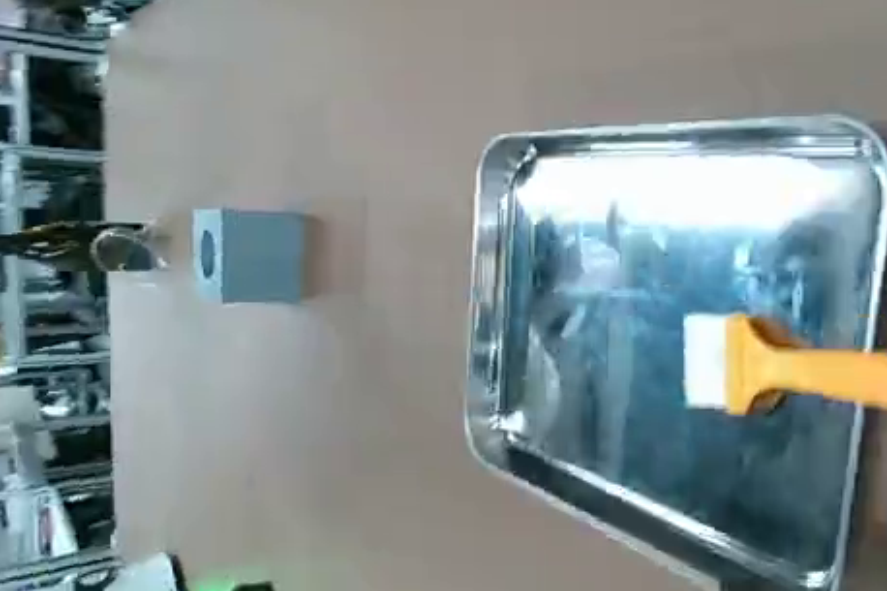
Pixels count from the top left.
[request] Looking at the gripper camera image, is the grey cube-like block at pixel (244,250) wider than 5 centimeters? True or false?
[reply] True
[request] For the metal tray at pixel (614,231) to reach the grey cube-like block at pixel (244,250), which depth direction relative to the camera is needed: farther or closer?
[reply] farther
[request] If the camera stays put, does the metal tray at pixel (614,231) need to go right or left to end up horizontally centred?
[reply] left
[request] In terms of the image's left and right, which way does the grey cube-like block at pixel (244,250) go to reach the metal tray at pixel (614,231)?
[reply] right
